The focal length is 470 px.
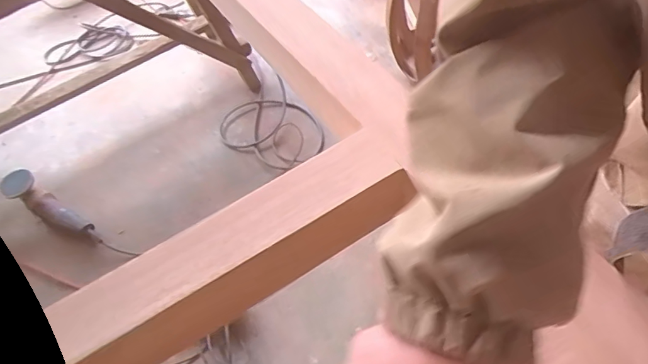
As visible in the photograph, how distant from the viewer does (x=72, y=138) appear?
4.754 feet

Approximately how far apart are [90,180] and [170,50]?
45.4 centimetres

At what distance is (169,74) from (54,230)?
600 mm

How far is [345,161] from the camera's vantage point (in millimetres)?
508

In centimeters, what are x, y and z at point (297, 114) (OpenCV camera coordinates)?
(-8.2, -20.8, 144.5)

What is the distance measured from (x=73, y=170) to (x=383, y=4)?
1.187m

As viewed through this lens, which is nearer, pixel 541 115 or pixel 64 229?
pixel 541 115

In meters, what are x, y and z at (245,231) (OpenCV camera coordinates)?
(-0.080, 0.050, 0.475)

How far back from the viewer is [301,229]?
0.469 m

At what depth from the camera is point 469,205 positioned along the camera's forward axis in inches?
8.19

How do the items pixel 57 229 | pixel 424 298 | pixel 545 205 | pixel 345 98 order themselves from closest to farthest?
1. pixel 545 205
2. pixel 424 298
3. pixel 345 98
4. pixel 57 229

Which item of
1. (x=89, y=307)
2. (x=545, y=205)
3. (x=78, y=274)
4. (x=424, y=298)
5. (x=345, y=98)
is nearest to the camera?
(x=545, y=205)

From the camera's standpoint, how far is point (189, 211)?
4.142ft

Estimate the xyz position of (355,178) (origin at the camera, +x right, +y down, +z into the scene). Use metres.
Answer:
(0.033, -0.003, 0.492)

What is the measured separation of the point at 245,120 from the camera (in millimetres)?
1464

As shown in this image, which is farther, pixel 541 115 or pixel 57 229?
pixel 57 229

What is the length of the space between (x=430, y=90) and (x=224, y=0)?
1.931 feet

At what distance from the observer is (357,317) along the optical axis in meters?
1.062

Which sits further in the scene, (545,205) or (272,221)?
(272,221)

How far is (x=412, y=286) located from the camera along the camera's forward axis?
0.235 metres

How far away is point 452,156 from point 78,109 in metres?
1.500

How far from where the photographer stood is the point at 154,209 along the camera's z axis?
49.21 inches

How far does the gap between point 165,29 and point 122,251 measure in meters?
0.618
